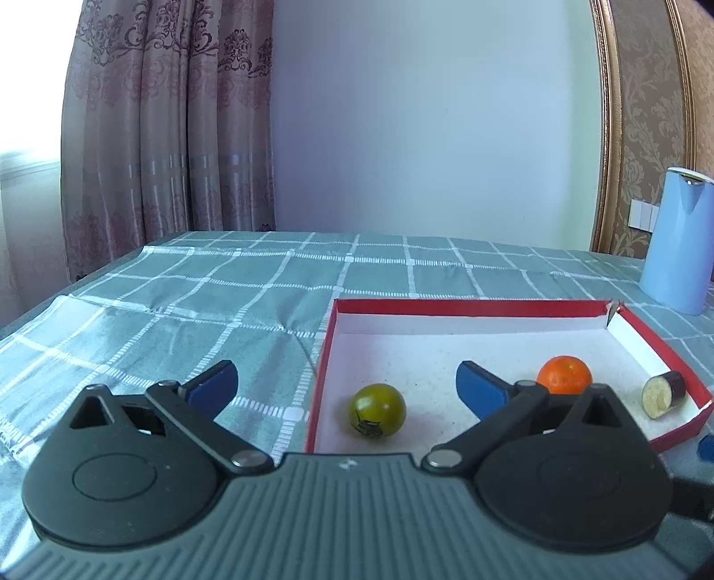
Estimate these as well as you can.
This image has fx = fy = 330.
In the depth comparison of the green tomato at (377, 411) and the green checked tablecloth at (223, 286), the closer one is the green tomato.
The red tray at (469, 307) appears at a camera distance of 12 in.
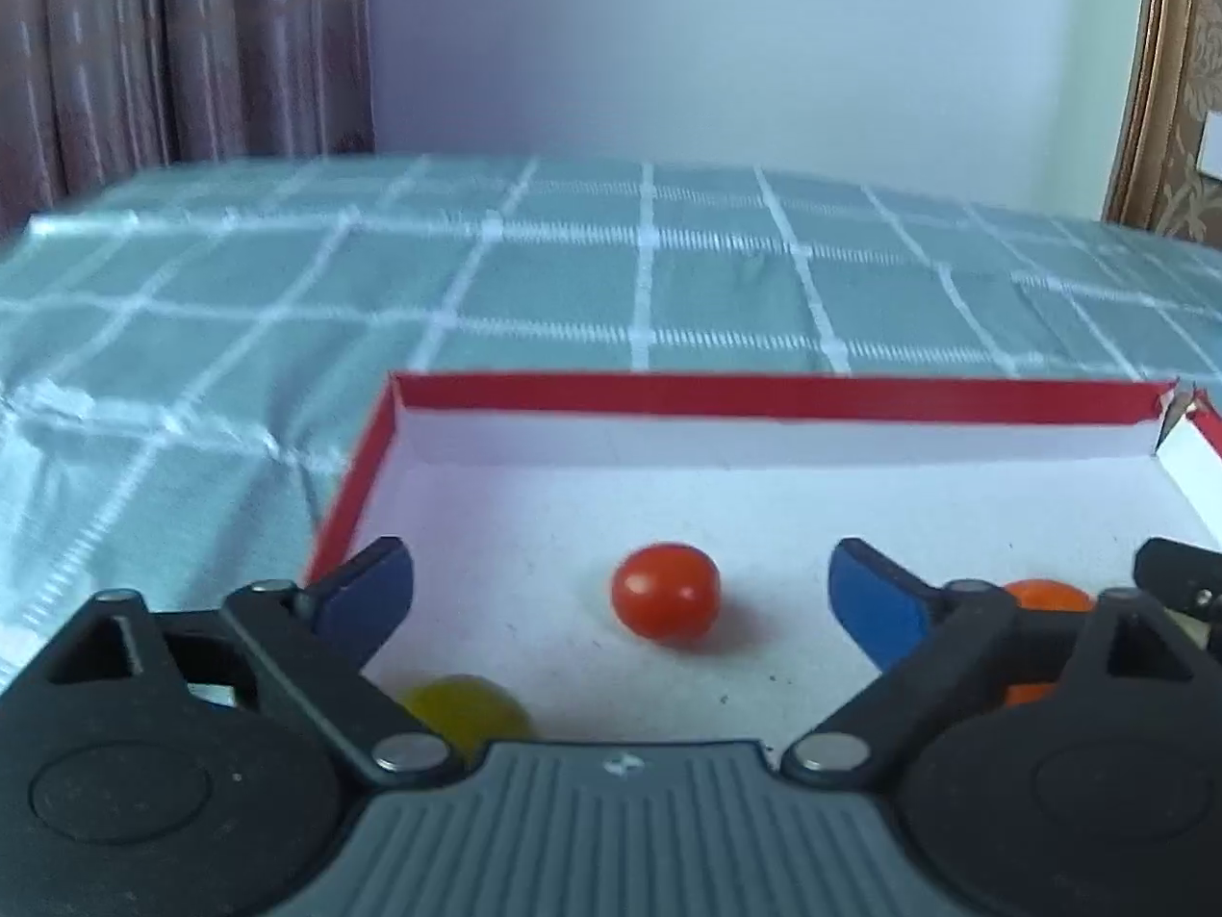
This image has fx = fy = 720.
In the depth comparison of the red tomato at (665, 592) and the yellow fruit at (463, 707), the closer one is the yellow fruit.
The shallow red-rimmed white tray at (778, 396) appears at a camera distance of 9 in.
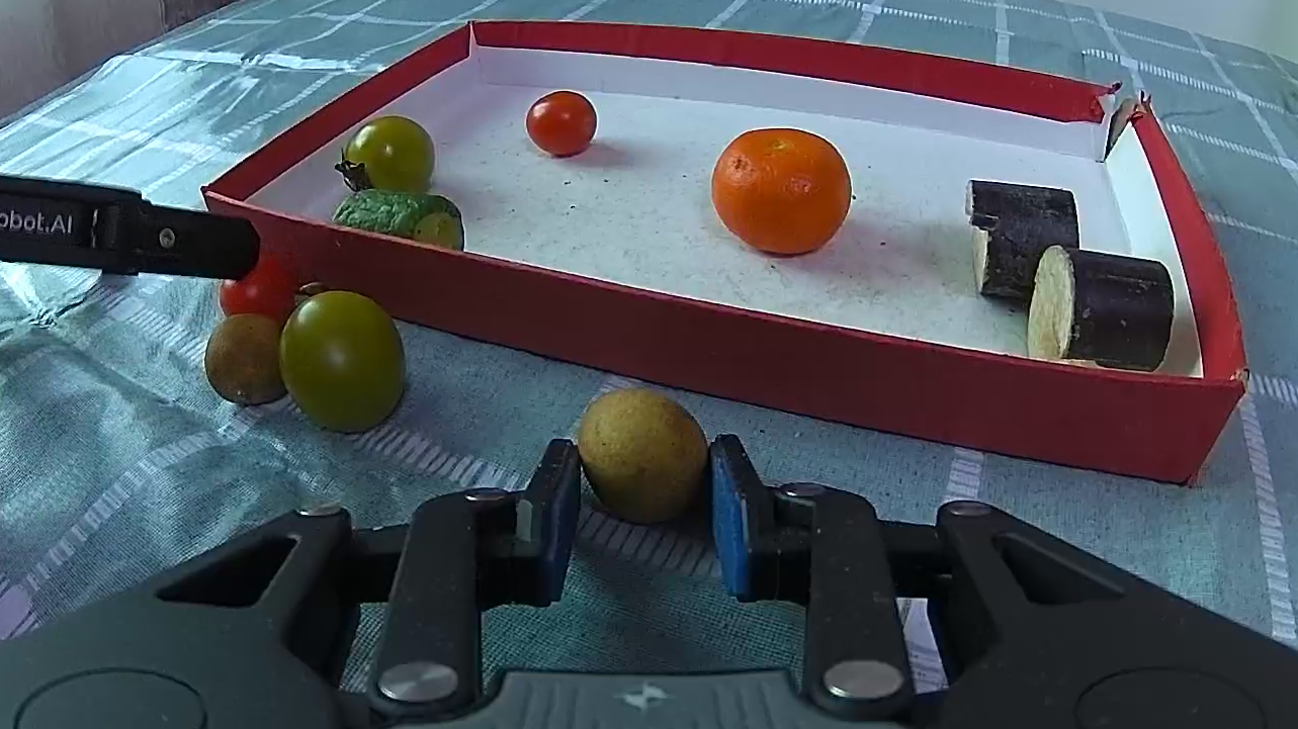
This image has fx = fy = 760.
In the depth comparison of the red tray at (904, 415) and the green tomato at (391, 154), the closer one is the red tray.
The small yellow-brown fruit at (643, 452) appears at a camera distance of 5 in.
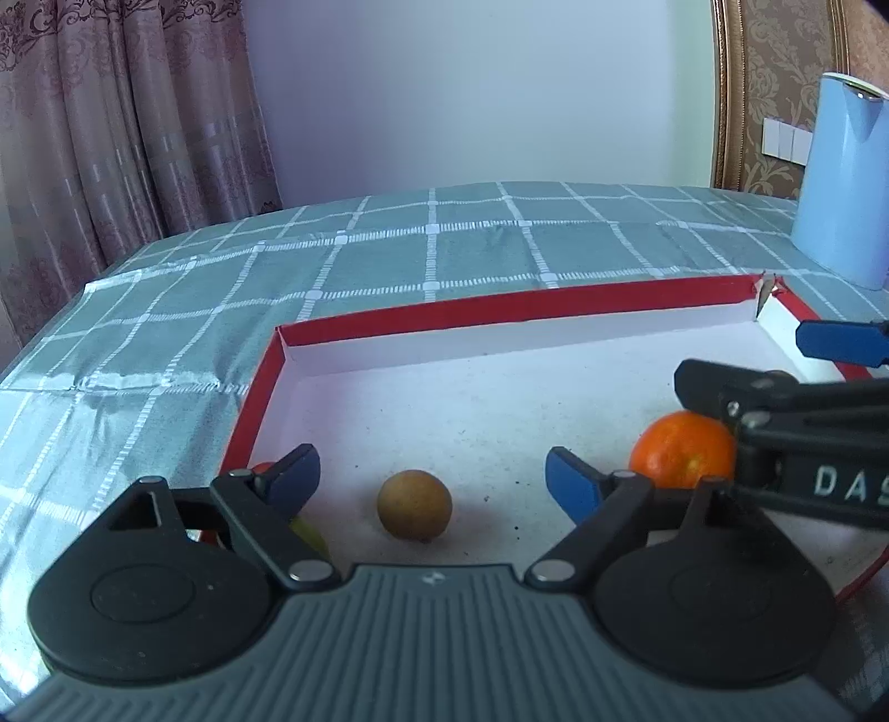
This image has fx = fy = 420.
In the depth comparison of the red-rimmed tray at (261, 389) and the brown longan at (414, 504), the closer one is the brown longan.
